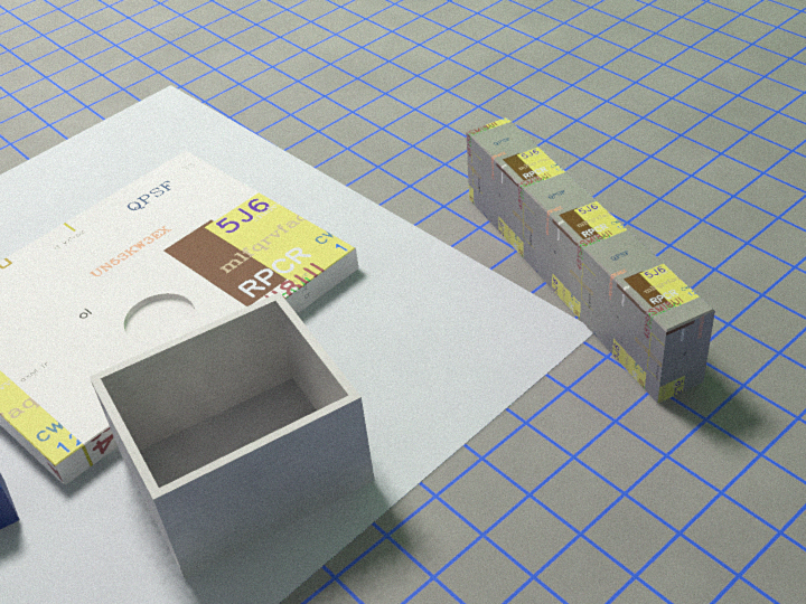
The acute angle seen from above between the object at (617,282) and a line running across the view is 64°.
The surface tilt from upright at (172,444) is 90°.
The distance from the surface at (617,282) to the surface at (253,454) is 174 mm.
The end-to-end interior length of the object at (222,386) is 80 mm.
